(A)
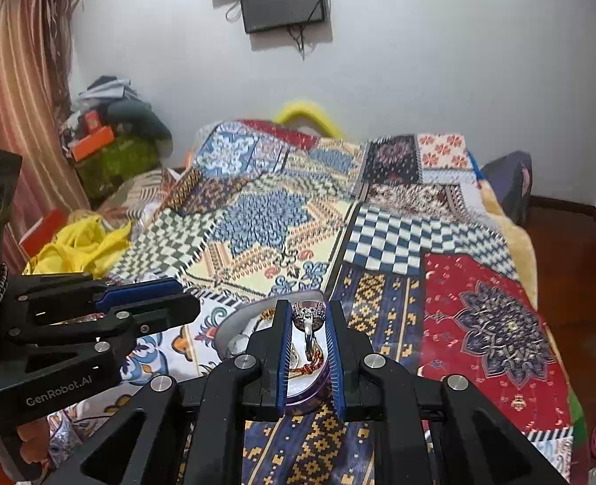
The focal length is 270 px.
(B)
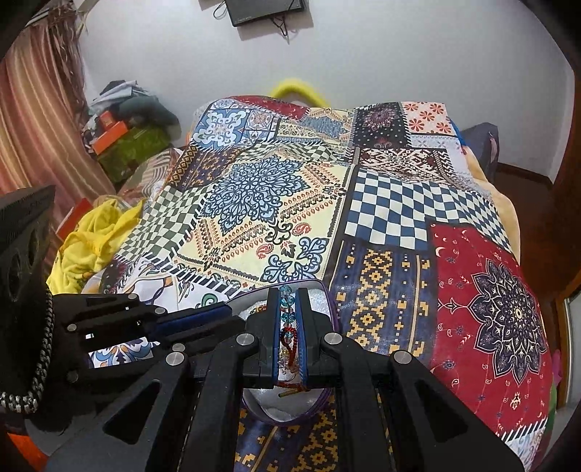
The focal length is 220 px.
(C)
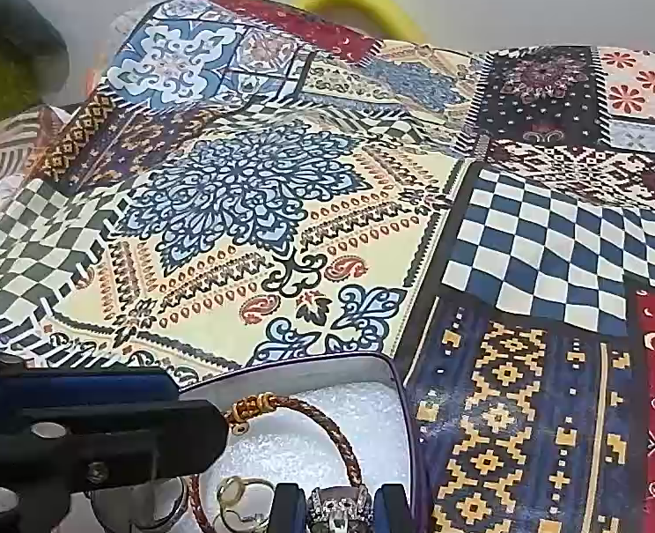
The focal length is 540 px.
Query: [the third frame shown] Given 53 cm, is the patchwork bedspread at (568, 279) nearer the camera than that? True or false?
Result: True.
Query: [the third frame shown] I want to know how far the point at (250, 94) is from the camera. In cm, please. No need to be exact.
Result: 52 cm.
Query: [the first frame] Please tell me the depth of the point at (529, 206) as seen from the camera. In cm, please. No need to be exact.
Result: 120 cm.
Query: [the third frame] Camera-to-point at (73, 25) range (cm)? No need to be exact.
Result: 145 cm.
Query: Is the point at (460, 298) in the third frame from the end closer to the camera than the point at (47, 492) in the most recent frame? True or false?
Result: False.
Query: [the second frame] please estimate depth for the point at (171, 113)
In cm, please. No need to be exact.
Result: 133 cm.
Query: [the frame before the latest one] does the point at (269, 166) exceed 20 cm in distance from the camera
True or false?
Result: True.
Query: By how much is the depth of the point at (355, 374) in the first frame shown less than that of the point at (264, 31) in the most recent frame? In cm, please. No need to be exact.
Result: 47 cm.
